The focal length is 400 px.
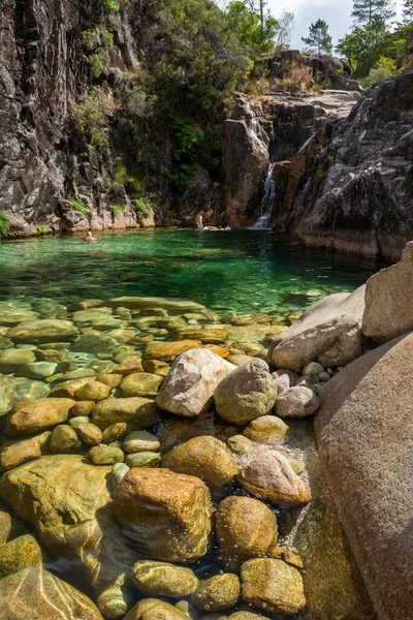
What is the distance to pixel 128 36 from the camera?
2316 cm

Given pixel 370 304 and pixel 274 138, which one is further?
pixel 274 138

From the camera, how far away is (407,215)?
9.59m

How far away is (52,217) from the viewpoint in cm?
1706

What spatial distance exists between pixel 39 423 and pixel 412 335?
255 cm

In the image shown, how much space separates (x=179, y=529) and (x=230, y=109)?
85.2ft

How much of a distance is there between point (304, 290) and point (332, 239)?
5.56 metres

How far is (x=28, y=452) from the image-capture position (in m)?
2.50

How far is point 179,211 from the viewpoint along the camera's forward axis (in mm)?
23641

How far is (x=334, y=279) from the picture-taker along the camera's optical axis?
837 centimetres

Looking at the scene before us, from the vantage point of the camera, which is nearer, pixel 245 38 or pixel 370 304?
pixel 370 304

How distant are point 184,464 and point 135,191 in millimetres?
21038

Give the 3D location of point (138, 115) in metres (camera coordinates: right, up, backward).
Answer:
(-3.74, 10.77, -21.97)

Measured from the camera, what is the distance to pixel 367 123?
13070 mm

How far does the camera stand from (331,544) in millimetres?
1801

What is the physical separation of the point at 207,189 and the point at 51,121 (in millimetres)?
9546

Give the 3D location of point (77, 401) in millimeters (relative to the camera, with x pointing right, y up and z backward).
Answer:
(-1035, -735, -3195)

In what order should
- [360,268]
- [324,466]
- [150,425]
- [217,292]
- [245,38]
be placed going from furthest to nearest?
[245,38], [360,268], [217,292], [150,425], [324,466]

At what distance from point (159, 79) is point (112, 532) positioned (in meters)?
26.4

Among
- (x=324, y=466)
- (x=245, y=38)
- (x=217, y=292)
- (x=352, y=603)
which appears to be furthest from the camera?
(x=245, y=38)

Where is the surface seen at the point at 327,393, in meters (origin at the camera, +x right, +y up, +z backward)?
(0.89, -0.61, -2.91)

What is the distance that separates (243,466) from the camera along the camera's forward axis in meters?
2.35

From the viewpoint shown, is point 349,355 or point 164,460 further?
point 349,355
